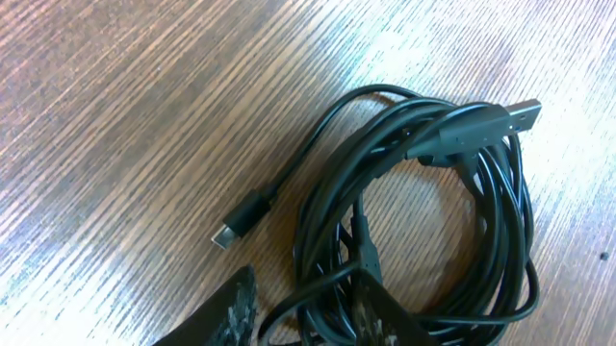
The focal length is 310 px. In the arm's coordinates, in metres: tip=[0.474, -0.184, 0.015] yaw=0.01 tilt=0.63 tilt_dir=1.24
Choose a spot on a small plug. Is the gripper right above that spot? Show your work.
Small plug: at (233, 231)
Going straight down, the gripper lands at: (297, 276)
Gap right in the picture ≈ -0.022 m
Gap up in the picture ≈ 0.015 m
Picture right, in the arm's axes = (cos(yaw), sin(yaw)) = (cos(0.01), sin(0.01)) = (1.000, 0.010)
Picture up, in the arm's axes = (-sin(yaw), cos(yaw)) = (-0.010, 1.000)
Move = gap right × picture right + gap up × picture up = -0.022 × (1.000, 0.010) + 0.015 × (-0.010, 1.000) = (-0.022, 0.015) m
Goal = tip + move = (0.474, -0.184) + (-0.022, 0.015) = (0.452, -0.169) m
Length of the move = √((-0.022)² + 0.015²) = 0.027 m
Lined up (within 0.02 m)? 0.027 ≥ 0.02, so no
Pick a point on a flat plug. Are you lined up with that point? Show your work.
Flat plug: at (513, 114)
Going straight down, the gripper lands at: (297, 276)
Gap right in the picture ≈ 0.077 m
Gap up in the picture ≈ 0.058 m
Picture right, in the arm's axes = (cos(yaw), sin(yaw)) = (cos(0.01), sin(0.01)) = (1.000, 0.010)
Picture up, in the arm's axes = (-sin(yaw), cos(yaw)) = (-0.010, 1.000)
Move = gap right × picture right + gap up × picture up = 0.077 × (1.000, 0.010) + 0.058 × (-0.010, 1.000) = (0.076, 0.059) m
Goal = tip + move = (0.474, -0.184) + (0.076, 0.059) = (0.550, -0.125) m
Length of the move = √(0.076² + 0.059²) = 0.096 m
Lined up (within 0.02 m)? 0.096 ≥ 0.02, so no
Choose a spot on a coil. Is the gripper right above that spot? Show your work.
Coil: at (423, 211)
Going straight down, the gripper lands at: (297, 276)
Gap right in the picture ≈ 0.060 m
Gap up in the picture ≈ 0.023 m
Picture right, in the arm's axes = (cos(yaw), sin(yaw)) = (cos(0.01), sin(0.01)) = (1.000, 0.010)
Picture up, in the arm's axes = (-sin(yaw), cos(yaw)) = (-0.010, 1.000)
Move = gap right × picture right + gap up × picture up = 0.060 × (1.000, 0.010) + 0.023 × (-0.010, 1.000) = (0.060, 0.024) m
Goal = tip + move = (0.474, -0.184) + (0.060, 0.024) = (0.534, -0.160) m
Length of the move = √(0.060² + 0.024²) = 0.065 m
Lined up (within 0.02 m)? 0.065 ≥ 0.02, so no
